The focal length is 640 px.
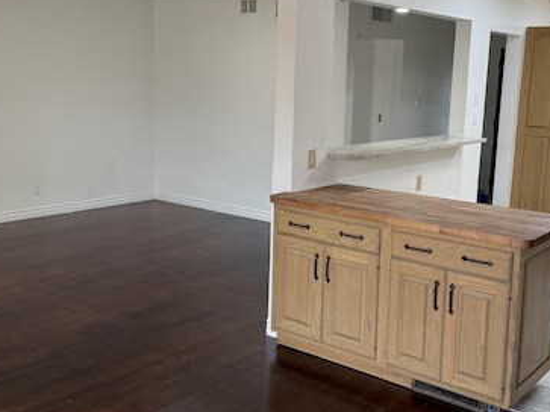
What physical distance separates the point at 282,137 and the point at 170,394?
1.55 metres

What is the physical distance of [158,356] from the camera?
12.1ft

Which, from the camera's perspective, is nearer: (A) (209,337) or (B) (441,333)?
(B) (441,333)

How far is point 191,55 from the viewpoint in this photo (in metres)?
7.49

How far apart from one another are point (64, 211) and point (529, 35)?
17.2 ft

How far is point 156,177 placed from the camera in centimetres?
823

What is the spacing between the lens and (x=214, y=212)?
296 inches

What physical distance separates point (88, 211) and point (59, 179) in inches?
19.1

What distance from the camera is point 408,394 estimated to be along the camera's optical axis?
327 centimetres

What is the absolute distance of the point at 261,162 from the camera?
23.2ft

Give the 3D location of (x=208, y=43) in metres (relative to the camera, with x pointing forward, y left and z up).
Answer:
(7.30, 0.75, 1.85)

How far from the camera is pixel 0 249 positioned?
5838 millimetres

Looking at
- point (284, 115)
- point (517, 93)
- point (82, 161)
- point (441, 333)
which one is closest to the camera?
point (441, 333)

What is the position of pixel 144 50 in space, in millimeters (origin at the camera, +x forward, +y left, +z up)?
(7788, 1555, 1867)

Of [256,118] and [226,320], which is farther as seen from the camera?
[256,118]

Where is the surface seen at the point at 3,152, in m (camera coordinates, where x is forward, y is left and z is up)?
(6.70, 2.73, 0.55)

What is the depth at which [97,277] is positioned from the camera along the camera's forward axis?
5084 millimetres

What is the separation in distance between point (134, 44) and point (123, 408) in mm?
5431

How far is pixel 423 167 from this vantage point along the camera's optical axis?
5.14 metres

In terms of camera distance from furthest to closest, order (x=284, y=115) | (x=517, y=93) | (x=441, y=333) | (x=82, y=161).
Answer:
(x=82, y=161)
(x=517, y=93)
(x=284, y=115)
(x=441, y=333)

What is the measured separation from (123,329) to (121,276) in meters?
1.10

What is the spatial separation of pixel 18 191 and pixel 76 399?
419 cm
